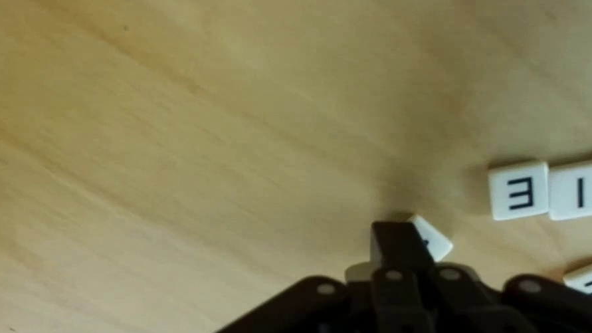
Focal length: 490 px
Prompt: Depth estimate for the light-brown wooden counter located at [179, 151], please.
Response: 17.3 cm.

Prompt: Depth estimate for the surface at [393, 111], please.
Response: 16.1 cm.

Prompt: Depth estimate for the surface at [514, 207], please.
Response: 16.4 cm.

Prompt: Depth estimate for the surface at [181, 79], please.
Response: 16.4 cm.

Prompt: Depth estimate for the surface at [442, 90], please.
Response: 15.6 cm.

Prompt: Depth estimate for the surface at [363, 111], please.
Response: 16.2 cm.

